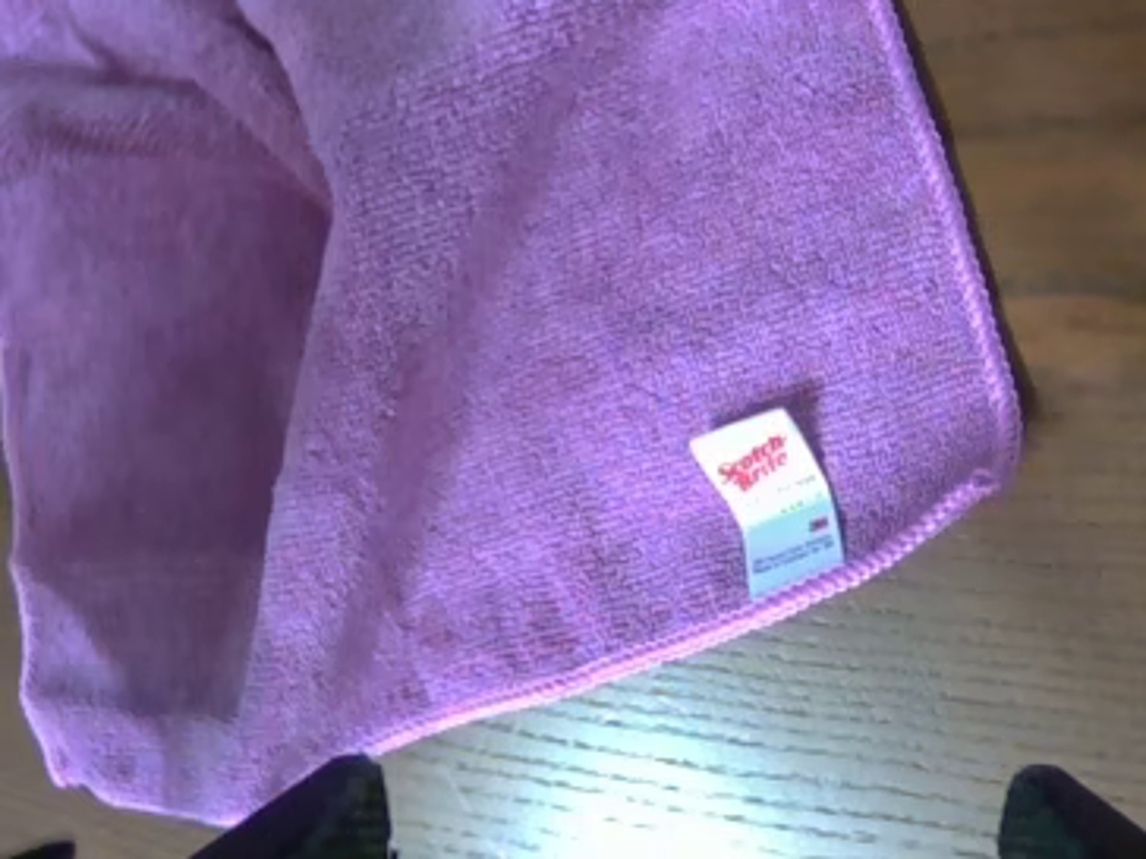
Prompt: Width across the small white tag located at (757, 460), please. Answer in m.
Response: ~0.019 meters.

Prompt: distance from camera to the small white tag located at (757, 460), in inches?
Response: ~8.2 inches.

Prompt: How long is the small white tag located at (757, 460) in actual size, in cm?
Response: ~3.4 centimeters.

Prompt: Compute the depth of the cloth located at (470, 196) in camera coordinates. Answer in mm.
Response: ~199 millimeters.

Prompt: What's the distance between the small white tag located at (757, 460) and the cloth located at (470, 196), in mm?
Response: ~77 millimeters.

